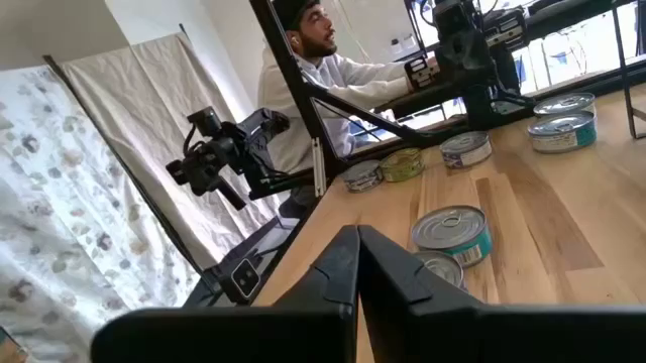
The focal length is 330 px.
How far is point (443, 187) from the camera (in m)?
0.537
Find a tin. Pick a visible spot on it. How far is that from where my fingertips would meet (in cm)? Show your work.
Where the fingertips would meet: at (362, 238), depth ~ 10.9 cm
Tin: at (451, 230), depth ~ 36.3 cm
Ahead = object depth - fingertip depth = 36.3 - 10.9 = 25.4 cm
Right of the fingertips ~ 12.4 cm
Down from the fingertips ~ 3.5 cm
Distance = sqrt(ahead**2 + right**2 + down**2) = sqrt(25.4**2 + 12.4**2 + 3.5**2) = 28.5 cm
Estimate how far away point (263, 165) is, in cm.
93.7
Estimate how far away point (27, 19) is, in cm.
174.3
